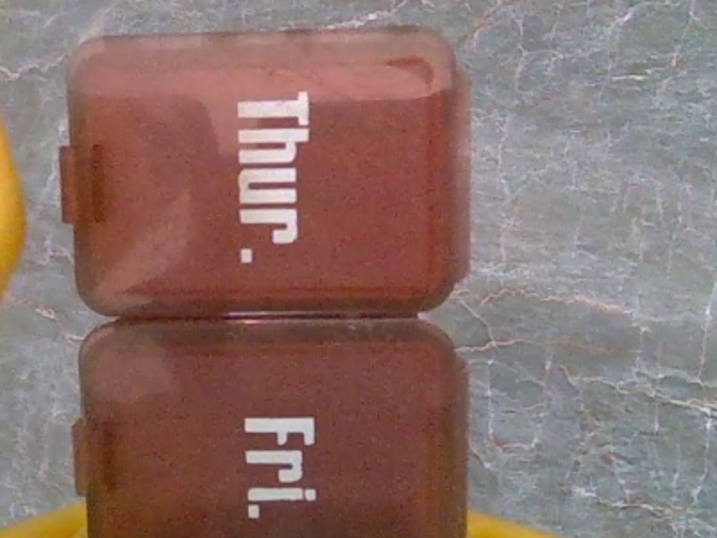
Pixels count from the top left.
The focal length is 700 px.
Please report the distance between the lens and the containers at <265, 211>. 2.7 in
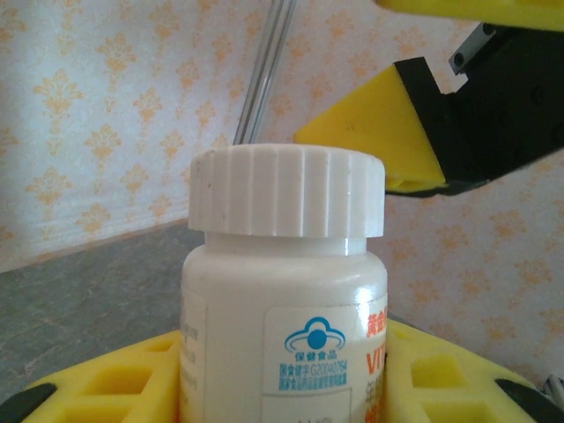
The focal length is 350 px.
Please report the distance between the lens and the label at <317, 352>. 2.2 in
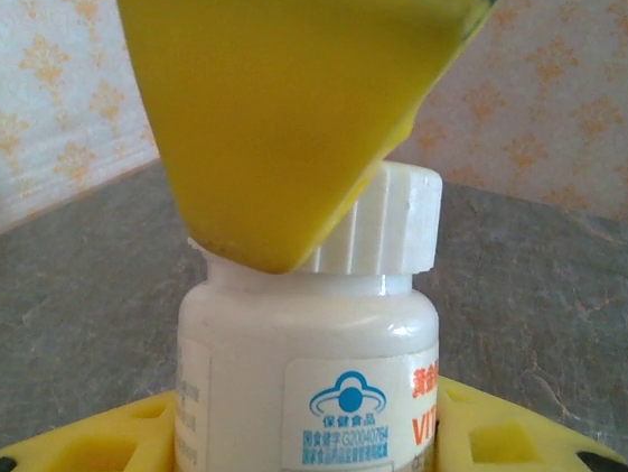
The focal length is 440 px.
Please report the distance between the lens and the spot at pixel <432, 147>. 27.5 in
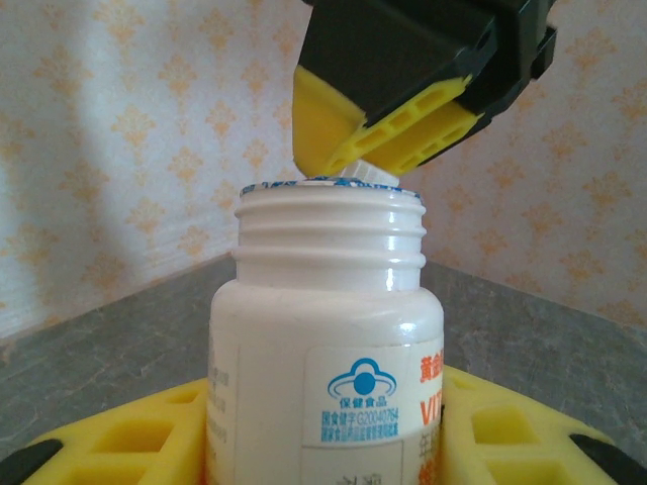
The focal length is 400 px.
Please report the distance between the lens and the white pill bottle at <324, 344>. 2.1 in
